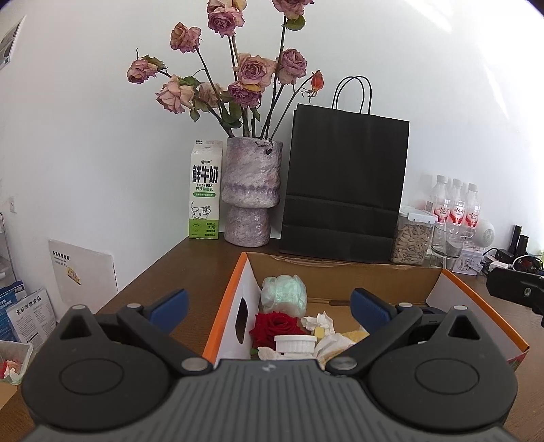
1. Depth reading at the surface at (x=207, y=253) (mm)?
519 mm
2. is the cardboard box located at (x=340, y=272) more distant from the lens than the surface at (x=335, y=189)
No
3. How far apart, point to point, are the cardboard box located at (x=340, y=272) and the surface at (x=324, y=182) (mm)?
229 mm
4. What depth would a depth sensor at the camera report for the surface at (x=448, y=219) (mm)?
552 mm
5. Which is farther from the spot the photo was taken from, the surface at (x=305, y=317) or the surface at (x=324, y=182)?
The surface at (x=324, y=182)
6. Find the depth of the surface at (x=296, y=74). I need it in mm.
408 mm
